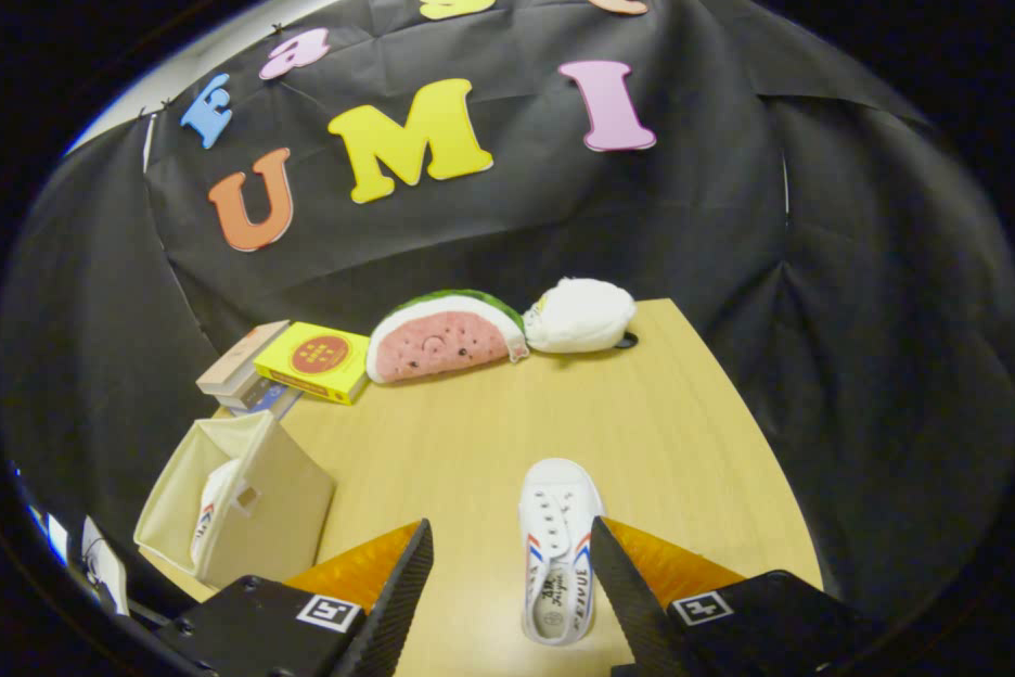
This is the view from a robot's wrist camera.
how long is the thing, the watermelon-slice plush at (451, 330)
10.8 inches.
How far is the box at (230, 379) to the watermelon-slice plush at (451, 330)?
20.6 inches.
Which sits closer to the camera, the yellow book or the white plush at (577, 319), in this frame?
The white plush.
